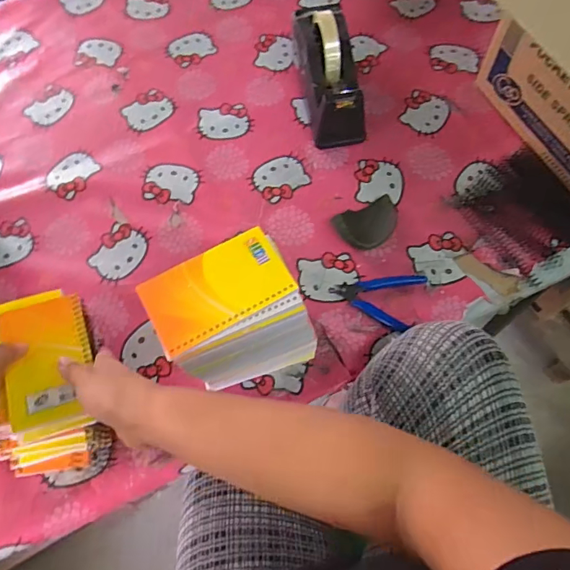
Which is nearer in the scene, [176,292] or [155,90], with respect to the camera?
[176,292]

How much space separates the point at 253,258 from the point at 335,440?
185 millimetres

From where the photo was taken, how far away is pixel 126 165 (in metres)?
0.712

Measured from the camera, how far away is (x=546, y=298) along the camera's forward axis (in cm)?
114.1

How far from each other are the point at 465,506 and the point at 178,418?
0.734 feet

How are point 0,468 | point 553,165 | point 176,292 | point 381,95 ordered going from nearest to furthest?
1. point 176,292
2. point 0,468
3. point 553,165
4. point 381,95

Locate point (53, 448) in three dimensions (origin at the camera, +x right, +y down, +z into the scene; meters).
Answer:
(-0.244, 0.172, 0.494)

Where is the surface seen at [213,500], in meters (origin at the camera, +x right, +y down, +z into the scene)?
(-0.083, 0.250, 0.542)

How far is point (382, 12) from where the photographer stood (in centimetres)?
82.1

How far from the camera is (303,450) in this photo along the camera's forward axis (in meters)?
0.354

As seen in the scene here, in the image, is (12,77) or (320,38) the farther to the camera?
(12,77)

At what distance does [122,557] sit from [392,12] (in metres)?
1.250

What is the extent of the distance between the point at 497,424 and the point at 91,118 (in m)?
0.716

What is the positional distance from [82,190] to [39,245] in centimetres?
10.0

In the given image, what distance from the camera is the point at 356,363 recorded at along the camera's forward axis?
22.13 inches

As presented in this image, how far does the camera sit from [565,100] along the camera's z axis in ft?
1.957

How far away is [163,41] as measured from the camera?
81.5cm

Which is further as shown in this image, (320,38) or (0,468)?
(320,38)

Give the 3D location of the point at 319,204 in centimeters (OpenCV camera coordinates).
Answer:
(4.9, -11.5, 67.3)

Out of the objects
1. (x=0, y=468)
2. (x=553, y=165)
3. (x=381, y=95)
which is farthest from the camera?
(x=381, y=95)

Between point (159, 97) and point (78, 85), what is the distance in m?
0.143

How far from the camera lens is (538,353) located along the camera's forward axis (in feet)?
4.030

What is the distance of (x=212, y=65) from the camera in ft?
2.594
